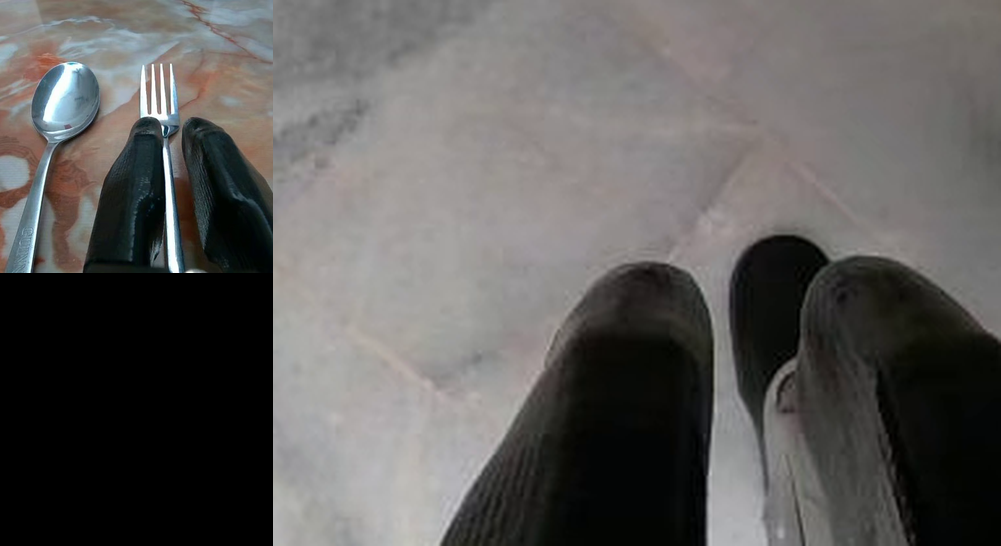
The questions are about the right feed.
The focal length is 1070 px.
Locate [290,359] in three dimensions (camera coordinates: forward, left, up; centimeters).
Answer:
(67.7, 21.6, -5.3)

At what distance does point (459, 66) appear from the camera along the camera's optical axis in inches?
26.14

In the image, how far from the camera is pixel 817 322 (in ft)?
0.30

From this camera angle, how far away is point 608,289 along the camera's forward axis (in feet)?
0.30

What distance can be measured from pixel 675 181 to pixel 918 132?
154mm

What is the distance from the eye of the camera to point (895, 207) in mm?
654

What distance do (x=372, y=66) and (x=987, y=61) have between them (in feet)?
1.26

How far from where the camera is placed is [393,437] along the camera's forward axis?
0.68 m

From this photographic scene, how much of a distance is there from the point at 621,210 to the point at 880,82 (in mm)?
179

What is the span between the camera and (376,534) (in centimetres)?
67.8

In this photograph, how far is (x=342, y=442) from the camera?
677 mm

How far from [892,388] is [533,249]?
599mm

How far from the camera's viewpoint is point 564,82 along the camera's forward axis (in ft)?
2.17

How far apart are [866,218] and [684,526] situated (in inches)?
23.81

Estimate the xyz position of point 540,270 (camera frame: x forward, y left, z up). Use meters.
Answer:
(0.666, 0.059, 0.002)

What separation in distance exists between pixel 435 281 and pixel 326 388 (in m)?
0.10

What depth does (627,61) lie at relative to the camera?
658 mm

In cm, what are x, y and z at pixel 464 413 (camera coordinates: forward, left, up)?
(67.2, 10.6, -8.7)
